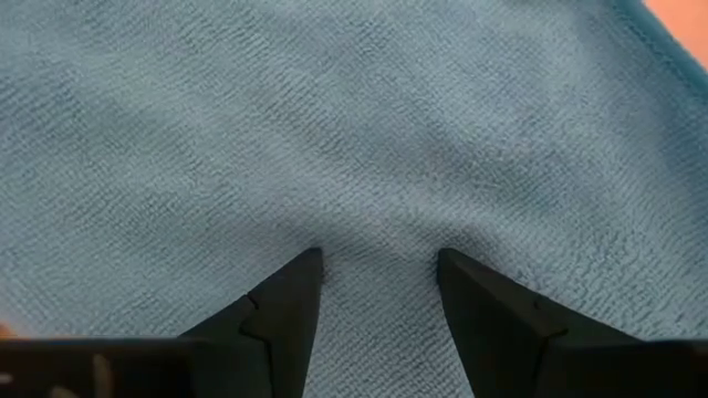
Q: Estimate the camera's range to point (254, 122). (in mm)
A: 113
Q: How far is point (49, 28) from point (19, 230)? (in mm)
A: 65
Q: the depth at point (490, 69)? (in mm)
A: 115
Q: Please tell me the depth of point (654, 215) as seen from the camera. (in mm)
A: 111
Q: please estimate depth for point (49, 28)
(in mm)
A: 115
Q: If I'm looking through this camera, how far away is point (19, 230)? (in mm)
A: 111
Q: Estimate how far from the lens point (186, 327) is. (in mm)
A: 108
Q: Camera distance of point (134, 62)? (in mm)
A: 114
